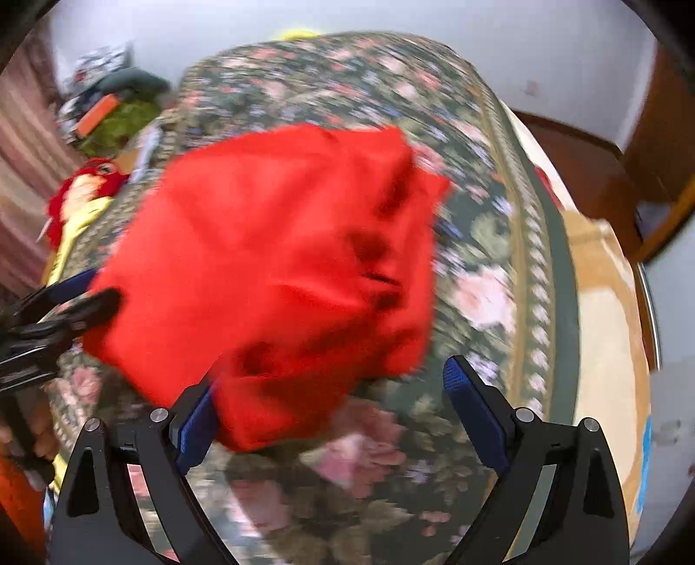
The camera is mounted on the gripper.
The z-distance from the camera to the floral bedspread at <500, 243> is 208mm.
The z-distance from the camera to the point at <225, 214> is 142mm.
The z-distance from the camera to the point at <367, 419> is 139mm.
The z-distance from the camera to the point at <298, 326> is 112mm.
The z-distance from the camera to the point at <514, 423> is 61mm.
The z-distance from the camera to the point at <493, 371> is 160mm.
The depth of the point at <312, 224> is 125mm.
The camera sees the point at <408, 330> at a depth of 136mm.
